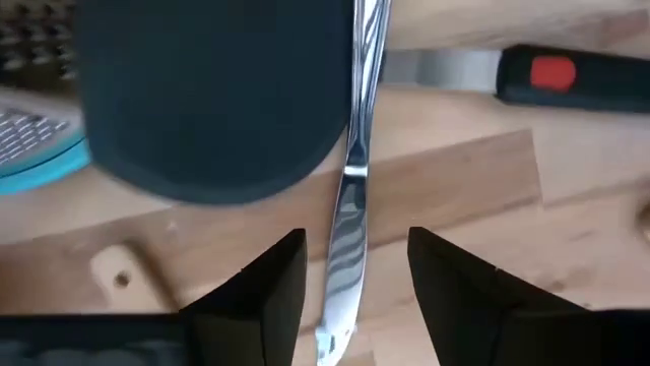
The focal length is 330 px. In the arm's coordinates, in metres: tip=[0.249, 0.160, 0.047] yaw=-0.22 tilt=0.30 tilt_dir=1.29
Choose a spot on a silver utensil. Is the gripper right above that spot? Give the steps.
Silver utensil: at (350, 193)
Going straight down, the gripper lands at: (350, 212)
Error right in the picture ≈ 0.000 m
Error up in the picture ≈ 0.009 m
Picture right, in the arm's axes = (cos(yaw), sin(yaw)) = (cos(-0.22), sin(-0.22)) = (0.976, -0.218)
Picture up, in the arm's axes = (-sin(yaw), cos(yaw)) = (0.218, 0.976)
Move = error right × picture right + error up × picture up = 0.000 × (0.976, -0.218) + 0.009 × (0.218, 0.976) = (0.002, 0.009) m
Goal = tip + move = (0.249, 0.160) + (0.002, 0.009) = (0.251, 0.169) m
Distance to move = √(0.002² + 0.009²) = 0.009 m
Lined up (within 0.02 m)? 0.009 < 0.02, so yes
